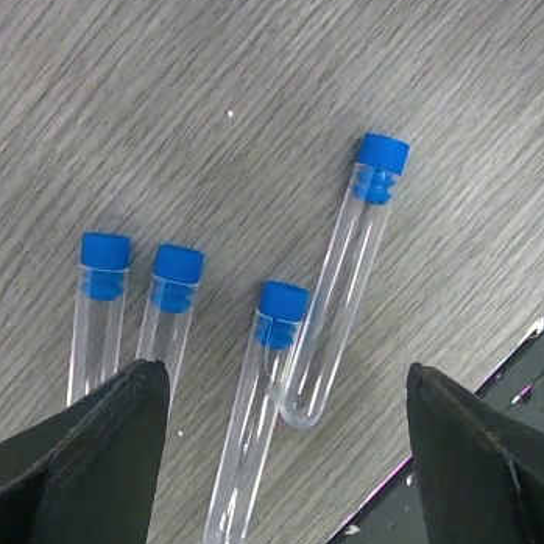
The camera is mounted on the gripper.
Starting at the tube seen at (105, 253) in the picture, which direction, left or right, leads horizontally to the bottle seen at (317, 356)? Format: JSON
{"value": "right"}
After swapping the tube seen at (105, 253) with the bottle seen at (317, 356), is the bottle seen at (317, 356) on the right or left side of the tube seen at (105, 253), as seen by the camera? Format: JSON
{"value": "left"}
If one arm comes in from the left edge of the photo and another from the right, which arm is farther from the blue cap seen at (385, 153), right or left? Format: JSON
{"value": "left"}
